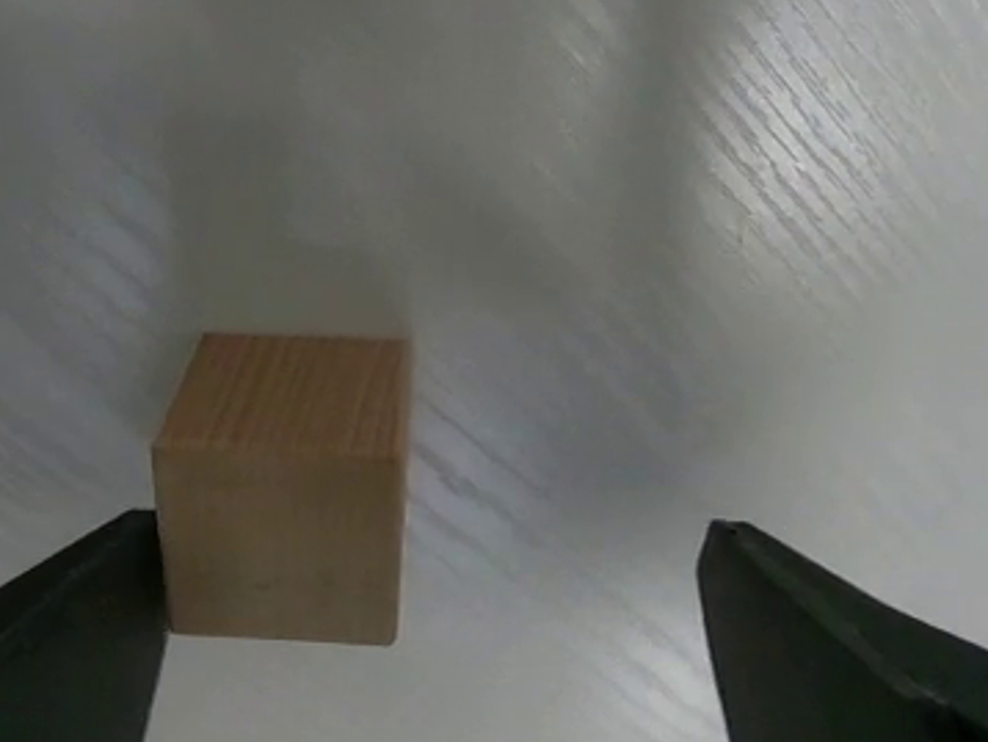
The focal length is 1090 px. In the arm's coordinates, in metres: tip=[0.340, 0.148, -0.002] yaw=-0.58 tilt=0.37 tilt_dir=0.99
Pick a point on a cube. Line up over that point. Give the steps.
Cube: pixel (282, 442)
Where the gripper would land: (428, 486)
Gap right in the image ≈ -0.017 m
Gap up in the image ≈ 0.024 m
Image right, in the arm's axes = (cos(yaw), sin(yaw)) = (cos(-0.58), sin(-0.58)) = (0.836, -0.548)
Image up, in the arm's axes = (-sin(yaw), cos(yaw)) = (0.548, 0.836)
Move = gap right · image right + gap up · image up = -0.017 · (0.836, -0.548) + 0.024 · (0.548, 0.836) = (-0.001, 0.029) m
New position = tip + move = (0.340, 0.148) + (-0.001, 0.029) = (0.339, 0.177) m
Distance to move = √((-0.001)² + 0.029²) = 0.029 m
Lined up already (within 0.02 m)? 0.029 ≥ 0.02, so no
